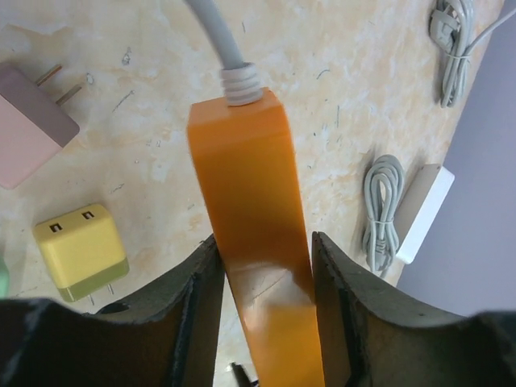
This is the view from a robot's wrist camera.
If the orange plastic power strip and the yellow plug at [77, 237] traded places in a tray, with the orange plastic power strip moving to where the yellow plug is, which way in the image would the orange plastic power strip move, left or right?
left
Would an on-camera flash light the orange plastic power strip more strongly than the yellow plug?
yes
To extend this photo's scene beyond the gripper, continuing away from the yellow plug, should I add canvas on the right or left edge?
right
